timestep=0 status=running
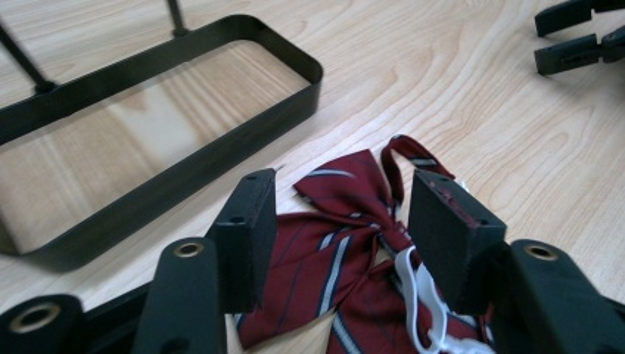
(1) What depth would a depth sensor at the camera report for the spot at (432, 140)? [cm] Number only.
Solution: 22.5
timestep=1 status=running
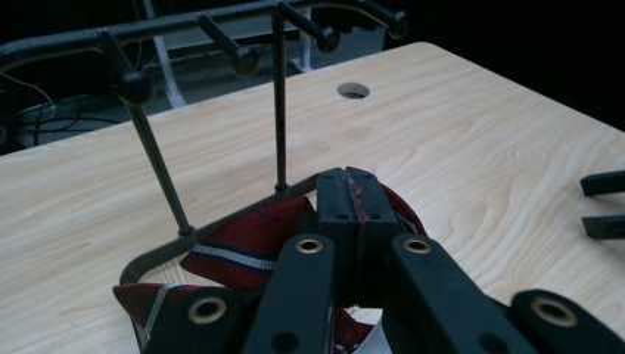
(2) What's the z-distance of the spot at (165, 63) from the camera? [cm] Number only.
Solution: 142.2
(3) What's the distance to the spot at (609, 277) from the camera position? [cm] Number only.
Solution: 27.1
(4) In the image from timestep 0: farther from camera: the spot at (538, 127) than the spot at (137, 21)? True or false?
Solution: false
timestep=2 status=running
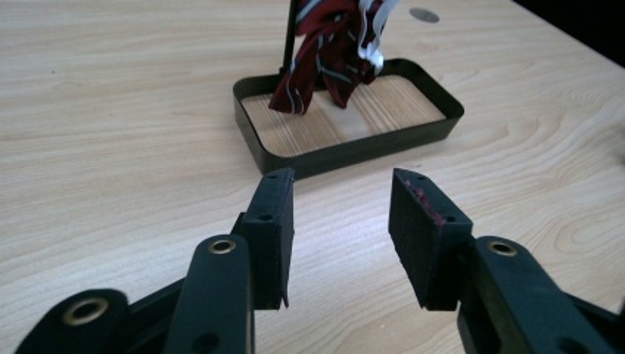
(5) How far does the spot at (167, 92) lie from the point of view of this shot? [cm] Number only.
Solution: 28.8
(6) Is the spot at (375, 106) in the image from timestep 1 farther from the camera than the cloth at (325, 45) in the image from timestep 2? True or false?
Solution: true
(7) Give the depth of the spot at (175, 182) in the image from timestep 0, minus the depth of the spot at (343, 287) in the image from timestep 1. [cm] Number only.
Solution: 8.8
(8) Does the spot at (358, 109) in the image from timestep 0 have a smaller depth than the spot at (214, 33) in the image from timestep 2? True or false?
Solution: true
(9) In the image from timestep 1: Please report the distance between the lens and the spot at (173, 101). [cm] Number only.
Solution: 147.7
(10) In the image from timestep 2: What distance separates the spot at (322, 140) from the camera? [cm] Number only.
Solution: 26.8
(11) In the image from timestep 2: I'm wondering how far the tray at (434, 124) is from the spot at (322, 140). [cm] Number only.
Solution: 9.9
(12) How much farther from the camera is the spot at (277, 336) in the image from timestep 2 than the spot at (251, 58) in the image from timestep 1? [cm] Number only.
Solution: 4.5
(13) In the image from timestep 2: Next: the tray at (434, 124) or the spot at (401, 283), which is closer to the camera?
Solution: spot at (401, 283)
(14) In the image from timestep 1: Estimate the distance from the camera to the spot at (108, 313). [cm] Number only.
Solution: 23.7
